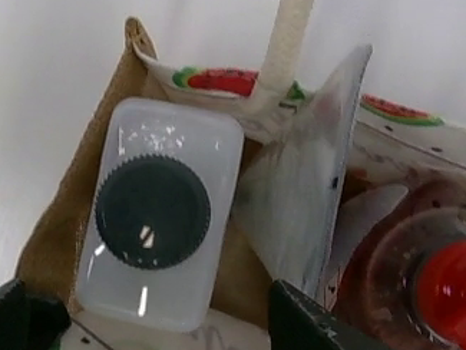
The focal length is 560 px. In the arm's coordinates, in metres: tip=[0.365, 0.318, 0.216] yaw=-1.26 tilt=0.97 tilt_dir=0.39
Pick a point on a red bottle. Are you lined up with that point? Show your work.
Red bottle: at (435, 286)
Spot straight below the gripper: (157, 284)
Offset right in the picture: about 0.077 m
Offset up in the picture: about 0.001 m
Picture right, in the arm's axes = (cos(yaw), sin(yaw)) = (cos(-1.26), sin(-1.26)) = (0.306, -0.952)
Picture up, in the arm's axes = (-sin(yaw), cos(yaw)) = (0.952, 0.306)
Move = offset right * picture right + offset up * picture up = 0.077 * (0.306, -0.952) + 0.001 * (0.952, 0.306) = (0.025, -0.073) m
Goal = tip + move = (0.365, 0.318) + (0.025, -0.073) = (0.390, 0.245) m
Length of the move = sqrt(0.025^2 + (-0.073)^2) = 0.077 m
Lined up (within 0.02 m)? 0.077 >= 0.02, so no
